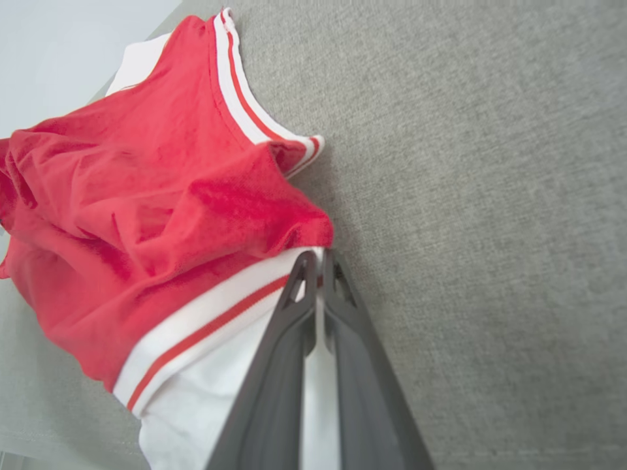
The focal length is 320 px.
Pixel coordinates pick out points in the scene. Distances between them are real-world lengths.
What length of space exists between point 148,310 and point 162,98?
14.4cm

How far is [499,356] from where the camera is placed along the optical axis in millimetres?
89

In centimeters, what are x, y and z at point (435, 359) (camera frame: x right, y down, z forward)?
(3.7, 3.7, 9.7)

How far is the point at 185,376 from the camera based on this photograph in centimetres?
13.1

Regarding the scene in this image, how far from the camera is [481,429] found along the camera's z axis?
91mm

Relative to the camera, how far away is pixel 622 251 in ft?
0.25

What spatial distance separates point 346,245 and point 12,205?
281 mm

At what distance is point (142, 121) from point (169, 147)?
5.3 cm

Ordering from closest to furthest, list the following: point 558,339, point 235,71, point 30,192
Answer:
point 558,339
point 235,71
point 30,192

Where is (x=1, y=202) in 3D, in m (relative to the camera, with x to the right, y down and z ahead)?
(-0.245, -0.026, 0.240)

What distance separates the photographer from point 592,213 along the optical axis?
8.1 cm

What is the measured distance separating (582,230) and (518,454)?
0.06 metres

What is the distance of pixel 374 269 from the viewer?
0.357 ft

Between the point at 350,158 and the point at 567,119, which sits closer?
the point at 567,119

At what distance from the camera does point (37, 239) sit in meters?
0.21

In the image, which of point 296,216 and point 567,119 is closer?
point 567,119

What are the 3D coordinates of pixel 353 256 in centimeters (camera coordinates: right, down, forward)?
(1.4, 0.8, 11.3)

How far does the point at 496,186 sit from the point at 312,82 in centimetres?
8.8

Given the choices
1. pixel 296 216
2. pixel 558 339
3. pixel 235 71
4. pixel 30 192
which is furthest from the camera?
pixel 30 192

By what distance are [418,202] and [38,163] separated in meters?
0.24

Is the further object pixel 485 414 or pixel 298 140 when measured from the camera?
pixel 298 140

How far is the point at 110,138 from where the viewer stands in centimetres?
22.4

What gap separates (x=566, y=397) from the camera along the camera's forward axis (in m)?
0.08
